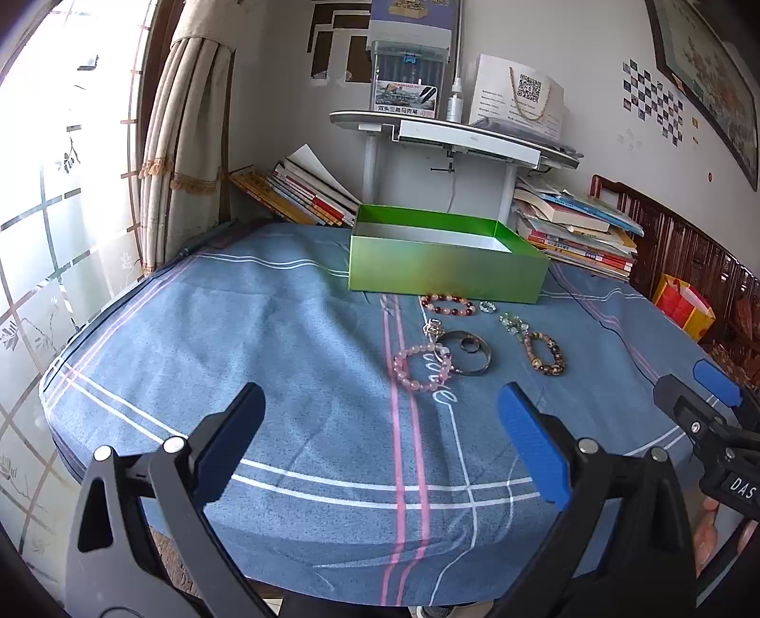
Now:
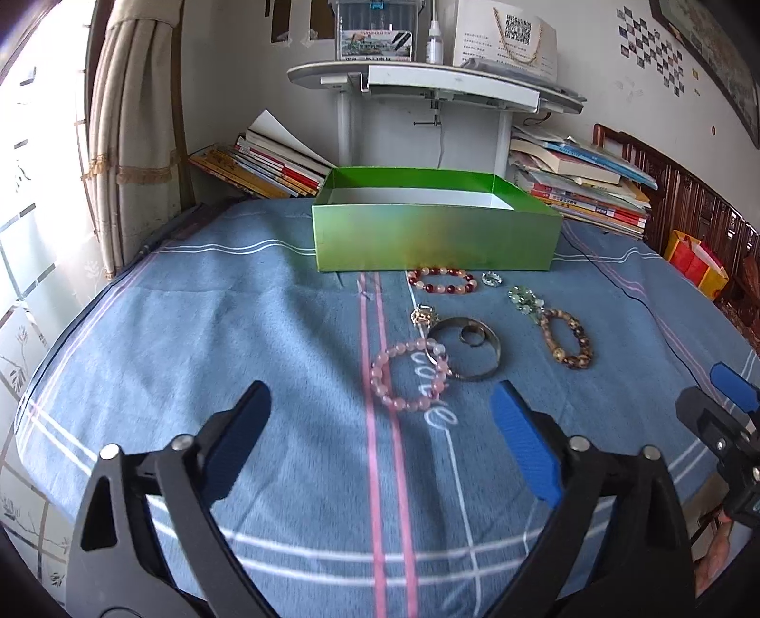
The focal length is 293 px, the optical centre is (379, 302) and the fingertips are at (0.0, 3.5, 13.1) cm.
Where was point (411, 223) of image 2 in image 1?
[427, 258]
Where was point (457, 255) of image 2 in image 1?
[461, 286]
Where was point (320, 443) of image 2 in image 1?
[356, 407]
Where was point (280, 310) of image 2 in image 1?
[320, 315]
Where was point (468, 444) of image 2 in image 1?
[465, 416]
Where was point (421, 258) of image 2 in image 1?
[432, 286]
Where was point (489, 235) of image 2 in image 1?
[488, 272]
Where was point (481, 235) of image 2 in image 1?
[482, 272]
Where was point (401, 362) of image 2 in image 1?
[416, 359]
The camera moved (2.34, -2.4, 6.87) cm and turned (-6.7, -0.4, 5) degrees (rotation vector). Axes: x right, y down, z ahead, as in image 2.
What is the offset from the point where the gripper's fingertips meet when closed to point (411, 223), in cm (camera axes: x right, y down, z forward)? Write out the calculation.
In image 1: (427, 258)
Lens distortion: small
Corrected for the turn = (427, 258) rotated by (6.7, 0.4, -5) degrees = (425, 218)
Disparity in x = 425 − 411 = 14 px
Pixels from centre = 425 − 379 = 46 px
Depth = (focal length × move right − pixels from centre × move ahead) / disparity = (293 × 2.34 − 46 × 6.87) / 14 = (685.62 − 316.02) / 14 = 369.6 / 14 = 26.4 cm
Right of the camera ≈ 2.9 cm
Down from the camera ≈ -7.3 cm
From the fingertips = (right, down, depth) − fingertips = (2.9, -7.3, 26.4) − (0.0, 3.5, 13.1) = (2.9, -10.8, 13.3) cm
Between the fingers? no
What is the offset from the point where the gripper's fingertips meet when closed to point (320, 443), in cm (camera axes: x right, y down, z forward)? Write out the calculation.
In image 1: (356, 407)
Lens distortion: too large to triangulate
Depth ≈ 14.8 cm
Right of the camera ≈ -3.3 cm
Down from the camera ≈ 7.9 cm
From the fingertips = (right, down, depth) − fingertips = (-3.3, 7.9, 14.8) − (0.0, 3.5, 13.1) = (-3.3, 4.4, 1.7) cm
Between the fingers? no
